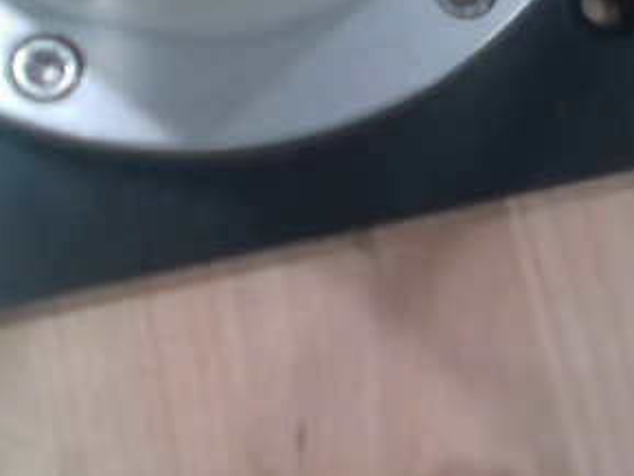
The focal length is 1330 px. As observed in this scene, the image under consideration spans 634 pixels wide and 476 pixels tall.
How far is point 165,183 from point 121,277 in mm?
20

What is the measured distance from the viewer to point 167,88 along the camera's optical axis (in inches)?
5.93

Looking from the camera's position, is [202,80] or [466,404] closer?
[202,80]

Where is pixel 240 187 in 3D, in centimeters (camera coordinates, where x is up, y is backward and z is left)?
(0.6, -16.5, 0.9)

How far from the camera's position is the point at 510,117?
0.169m

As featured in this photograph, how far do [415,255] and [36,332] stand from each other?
5.1 centimetres

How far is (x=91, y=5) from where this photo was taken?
0.405 feet

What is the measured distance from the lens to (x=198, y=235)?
0.165 m

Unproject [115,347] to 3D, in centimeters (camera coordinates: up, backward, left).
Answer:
(-1.4, -18.3, 2.7)

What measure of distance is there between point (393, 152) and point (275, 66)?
26 millimetres

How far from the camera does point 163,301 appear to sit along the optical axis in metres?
0.184

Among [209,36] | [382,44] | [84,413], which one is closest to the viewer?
[209,36]

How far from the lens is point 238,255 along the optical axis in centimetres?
16.8

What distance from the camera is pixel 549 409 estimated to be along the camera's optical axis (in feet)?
0.604

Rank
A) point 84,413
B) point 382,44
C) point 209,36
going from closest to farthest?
point 209,36 < point 382,44 < point 84,413

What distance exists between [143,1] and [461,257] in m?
0.079

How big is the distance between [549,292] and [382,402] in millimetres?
28

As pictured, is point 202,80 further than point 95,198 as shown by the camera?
No

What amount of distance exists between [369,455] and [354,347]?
0.57 inches

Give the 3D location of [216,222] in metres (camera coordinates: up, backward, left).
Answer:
(0.002, -0.165, 0.012)

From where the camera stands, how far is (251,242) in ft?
0.550

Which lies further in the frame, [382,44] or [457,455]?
[457,455]

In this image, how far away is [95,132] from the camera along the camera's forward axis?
16.6 cm
